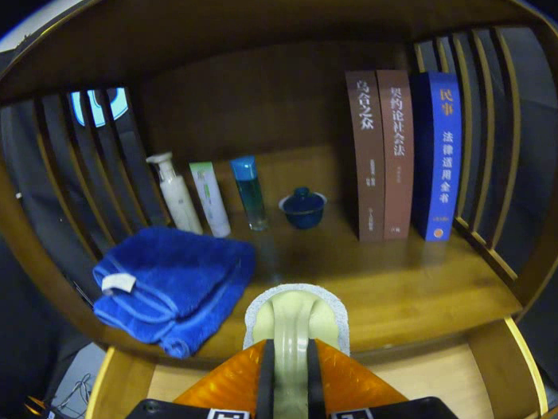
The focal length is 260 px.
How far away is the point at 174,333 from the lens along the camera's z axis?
21.7 cm

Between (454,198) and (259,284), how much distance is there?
29.0cm

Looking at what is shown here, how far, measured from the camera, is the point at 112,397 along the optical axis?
191mm

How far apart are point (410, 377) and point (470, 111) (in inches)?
16.36

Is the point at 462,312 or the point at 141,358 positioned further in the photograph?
the point at 141,358

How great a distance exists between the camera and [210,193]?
0.414m

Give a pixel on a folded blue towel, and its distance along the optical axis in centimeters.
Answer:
(170, 285), 24.4 centimeters

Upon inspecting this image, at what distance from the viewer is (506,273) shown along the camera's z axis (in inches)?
8.35

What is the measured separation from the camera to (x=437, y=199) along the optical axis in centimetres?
29.6

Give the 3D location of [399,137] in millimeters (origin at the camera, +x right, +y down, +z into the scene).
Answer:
(140, -103, 277)

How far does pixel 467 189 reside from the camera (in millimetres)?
322

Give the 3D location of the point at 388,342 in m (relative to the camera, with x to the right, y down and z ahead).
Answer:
(0.102, 0.139, 0.195)

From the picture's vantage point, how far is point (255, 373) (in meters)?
0.090

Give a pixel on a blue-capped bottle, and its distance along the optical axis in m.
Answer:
(251,191), 0.413 m

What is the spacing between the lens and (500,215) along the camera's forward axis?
22.6cm

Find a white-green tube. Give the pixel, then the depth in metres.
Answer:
(211, 199), 0.419 metres

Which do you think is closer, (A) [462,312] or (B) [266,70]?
(A) [462,312]

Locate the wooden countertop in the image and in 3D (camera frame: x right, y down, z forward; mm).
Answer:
(414, 285), at (156, 97, 259)

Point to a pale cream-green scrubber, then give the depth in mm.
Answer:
(295, 315), 143 mm

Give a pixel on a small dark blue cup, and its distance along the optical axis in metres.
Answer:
(303, 206), 0.393 metres

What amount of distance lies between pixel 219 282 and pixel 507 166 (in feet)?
1.220

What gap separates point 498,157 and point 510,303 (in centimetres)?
19.7

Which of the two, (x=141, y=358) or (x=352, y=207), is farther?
(x=352, y=207)
